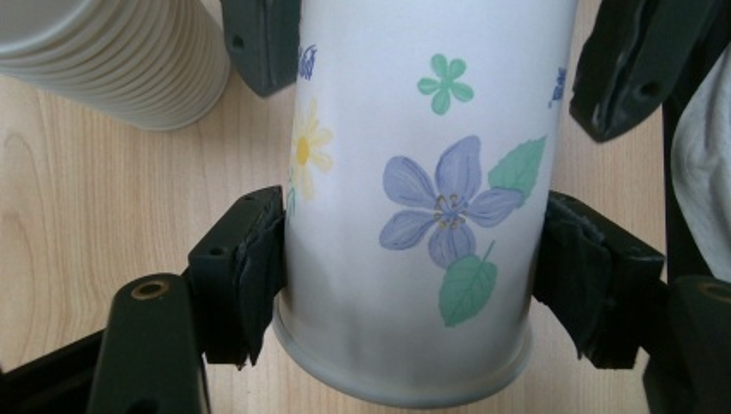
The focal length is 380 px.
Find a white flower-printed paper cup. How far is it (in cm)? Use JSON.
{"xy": [430, 81], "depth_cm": 6.2}
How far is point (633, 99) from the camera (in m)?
0.069
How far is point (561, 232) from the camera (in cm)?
8.3
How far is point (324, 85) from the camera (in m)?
0.068
